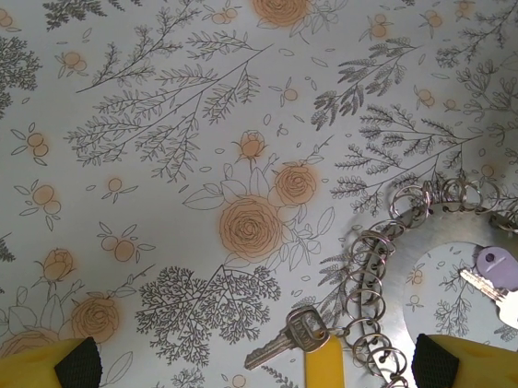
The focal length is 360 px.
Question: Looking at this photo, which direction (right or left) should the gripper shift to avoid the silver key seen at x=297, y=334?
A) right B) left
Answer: B

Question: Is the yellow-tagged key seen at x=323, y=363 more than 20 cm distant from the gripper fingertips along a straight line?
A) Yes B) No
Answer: B

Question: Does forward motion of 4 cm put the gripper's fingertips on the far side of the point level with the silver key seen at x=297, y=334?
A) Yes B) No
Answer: B

